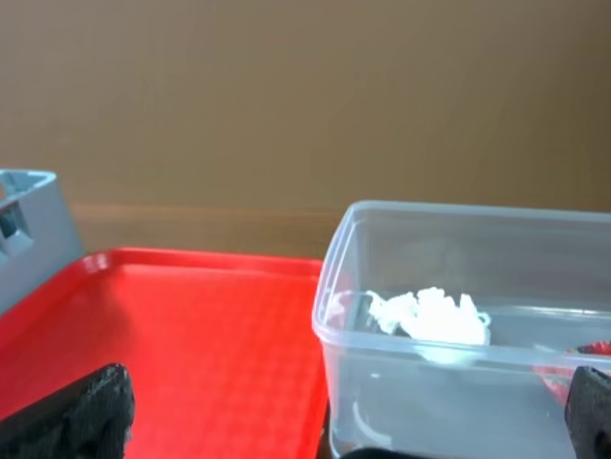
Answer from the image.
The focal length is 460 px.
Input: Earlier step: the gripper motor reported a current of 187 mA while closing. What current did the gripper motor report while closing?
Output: 187 mA
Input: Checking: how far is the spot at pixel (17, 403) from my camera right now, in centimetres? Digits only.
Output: 34.7
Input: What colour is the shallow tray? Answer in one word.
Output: Red
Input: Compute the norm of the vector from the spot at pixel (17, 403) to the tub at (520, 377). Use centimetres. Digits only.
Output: 34.2
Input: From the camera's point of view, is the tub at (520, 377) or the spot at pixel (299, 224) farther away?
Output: spot at pixel (299, 224)
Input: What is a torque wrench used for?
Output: It is used to tighten a bolt or nut to a set torque.
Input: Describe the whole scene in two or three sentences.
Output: A clear plastic container holding a crumpled white item and something red sits on the right, beside a red tray. Part of a grey plastic object shows at the left edge, and a plain brown surface fills the background. Dark gripper fingers poke in at the lower corners.
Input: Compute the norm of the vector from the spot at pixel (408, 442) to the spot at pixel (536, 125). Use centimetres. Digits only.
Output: 44.4
